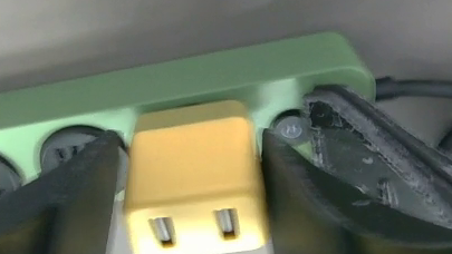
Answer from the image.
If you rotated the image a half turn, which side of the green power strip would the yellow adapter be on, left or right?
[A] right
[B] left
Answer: A
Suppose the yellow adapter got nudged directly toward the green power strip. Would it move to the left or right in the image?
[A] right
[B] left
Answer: A
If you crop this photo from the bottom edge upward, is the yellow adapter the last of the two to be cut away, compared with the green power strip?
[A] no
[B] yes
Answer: A
